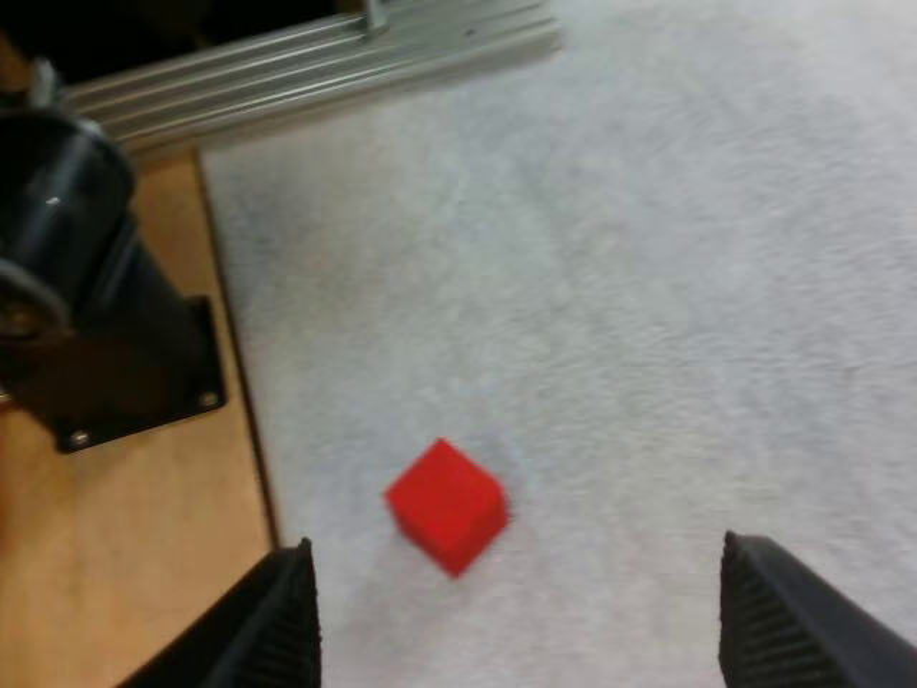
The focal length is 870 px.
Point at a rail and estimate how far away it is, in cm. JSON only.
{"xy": [314, 56], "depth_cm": 59.6}
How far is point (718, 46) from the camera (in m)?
0.585
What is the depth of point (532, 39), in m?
0.586
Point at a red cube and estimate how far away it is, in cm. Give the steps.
Pixel: (447, 506)
Endpoints: (408, 468), (490, 543)
Size in the image = √((490 − 408)² + (543 − 468)²) = 111 px
Physical size ≈ 5.2 cm
Distance from the camera = focal length × physical size / size in the image = 870 × 5.2 / 111 = 40.8 cm
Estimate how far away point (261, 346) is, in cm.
48.6
